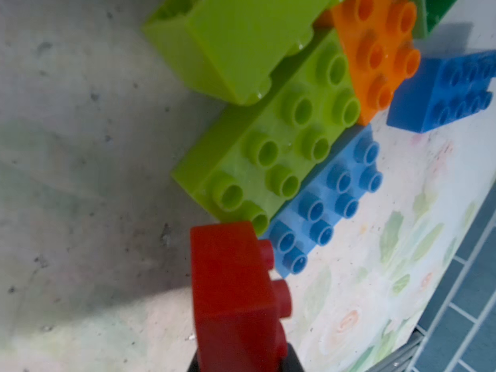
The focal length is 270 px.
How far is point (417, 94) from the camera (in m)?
0.135
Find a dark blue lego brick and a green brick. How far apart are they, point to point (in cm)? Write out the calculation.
Dark blue lego brick: pixel (446, 93), depth ≈ 13.6 cm
Green brick: pixel (244, 170), depth ≈ 8.3 cm
Difference across the image ≈ 11.1 cm
Depth difference = 13.6 − 8.3 = 5.3 cm
Distance = √(difference across the image² + depth difference²) = √(11.1² + 5.3²) = 12.3 cm
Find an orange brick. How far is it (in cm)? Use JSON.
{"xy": [374, 18], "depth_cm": 8.7}
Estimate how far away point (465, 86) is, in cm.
14.1
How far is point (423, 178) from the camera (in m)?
0.205
